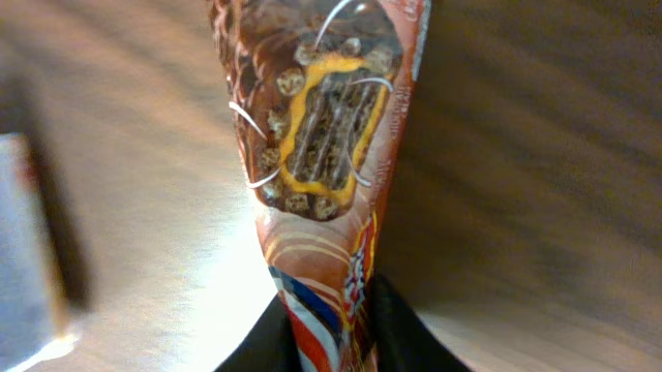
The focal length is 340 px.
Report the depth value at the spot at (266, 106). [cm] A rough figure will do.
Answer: 7 cm
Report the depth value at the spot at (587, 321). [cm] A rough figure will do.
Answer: 9 cm
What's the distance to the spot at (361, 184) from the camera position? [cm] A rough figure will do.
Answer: 7 cm
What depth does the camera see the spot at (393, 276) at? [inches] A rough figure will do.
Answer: 4 in
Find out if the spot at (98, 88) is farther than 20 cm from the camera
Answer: No
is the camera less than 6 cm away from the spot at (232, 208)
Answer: No
